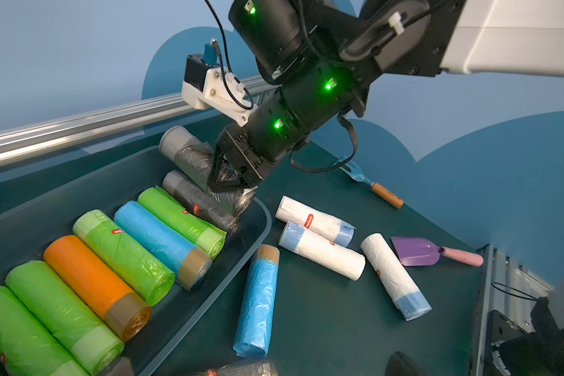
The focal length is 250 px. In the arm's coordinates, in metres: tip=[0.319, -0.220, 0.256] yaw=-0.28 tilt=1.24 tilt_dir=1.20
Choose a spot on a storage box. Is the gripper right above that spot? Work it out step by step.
Storage box: pixel (264, 223)
Where the gripper would land: below the picture
Offset right in the picture ≈ 0.054 m
Offset up in the picture ≈ 0.228 m
Picture right, in the arm's axes = (cos(yaw), sin(yaw)) = (cos(-0.28), sin(-0.28)) = (0.961, -0.276)
Picture up, in the arm's axes = (-sin(yaw), cos(yaw)) = (0.276, 0.961)
Move = offset right · picture right + offset up · picture up = 0.054 · (0.961, -0.276) + 0.228 · (0.276, 0.961) = (0.115, 0.204) m
Goal = tip + move = (0.319, -0.220) + (0.115, 0.204) = (0.434, -0.016) m
Length of the move = √(0.115² + 0.204²) = 0.234 m
Lined up (within 0.02 m)? 0.234 ≥ 0.02, so no
